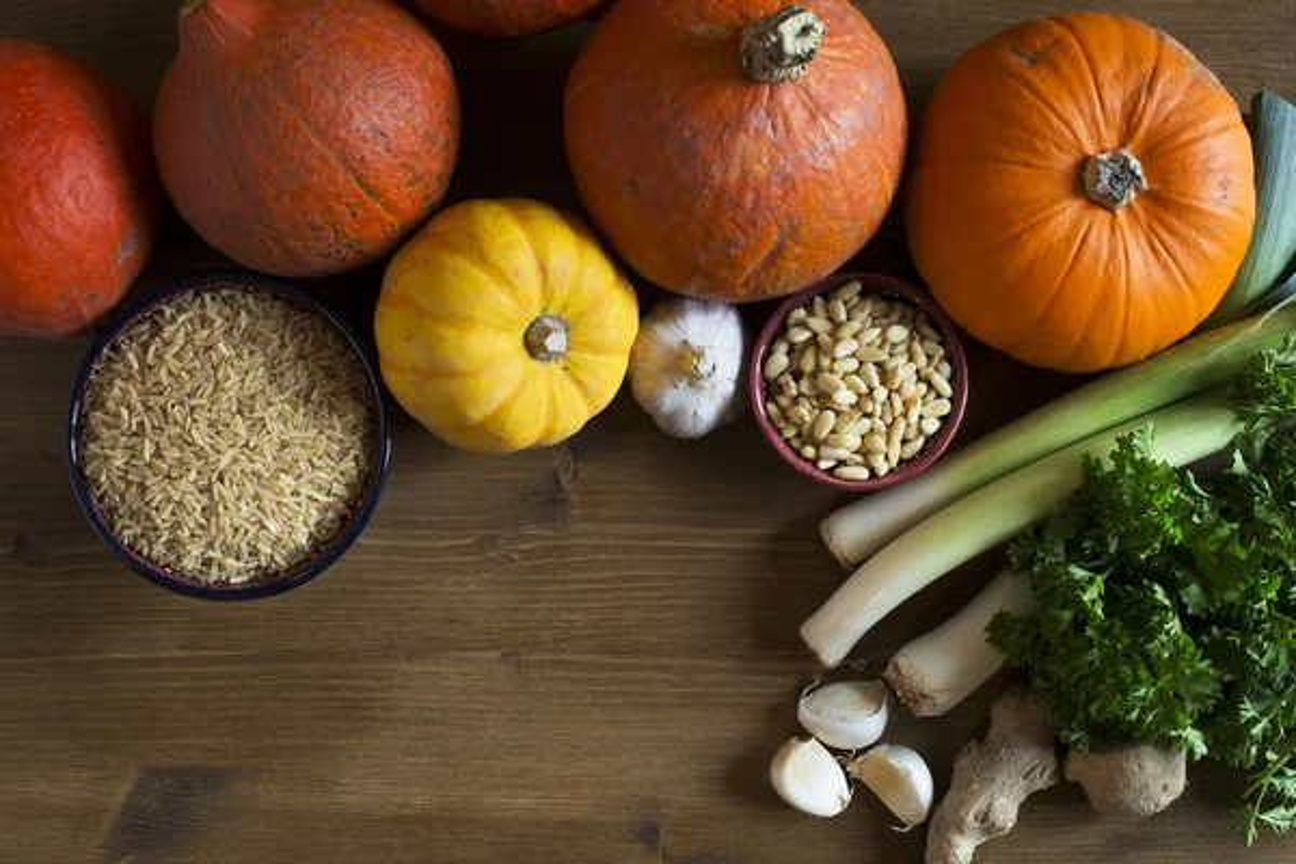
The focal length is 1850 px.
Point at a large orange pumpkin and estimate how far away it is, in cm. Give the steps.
Location: (1081, 193)
Edge pixels: (1042, 361), (1119, 20)
Apparent span = √((1119 - 1042)² + (361 - 20)²) = 350 px
Physical span ≈ 14.0 cm
Distance = focal length · physical span / apparent span = 1850 · 14.0 / 350 = 74.0 cm
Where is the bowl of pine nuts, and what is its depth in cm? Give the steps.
Location: (858, 381)
Edge pixels: (759, 338), (957, 426)
Apparent span = √((957 - 759)² + (426 - 338)²) = 217 px
Physical span ≈ 9.3 cm
Distance = focal length · physical span / apparent span = 1850 · 9.3 / 217 = 79.3 cm
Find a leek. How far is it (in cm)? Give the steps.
Location: (1005, 517)
Edge pixels: (802, 629), (1251, 353)
Apparent span = √((1251 - 802)² + (629 - 353)²) = 527 px
Physical span ≈ 22.5 cm
Distance = focal length · physical span / apparent span = 1850 · 22.5 / 527 = 79.0 cm
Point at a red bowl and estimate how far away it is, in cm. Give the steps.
Location: (869, 290)
Edge pixels: (750, 381), (966, 376)
Apparent span = √((966 - 750)² + (381 - 376)²) = 216 px
Physical span ≈ 9.2 cm
Distance = focal length · physical span / apparent span = 1850 · 9.2 / 216 = 78.8 cm
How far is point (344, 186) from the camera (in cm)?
72.0
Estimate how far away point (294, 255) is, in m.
0.739
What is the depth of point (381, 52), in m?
0.719
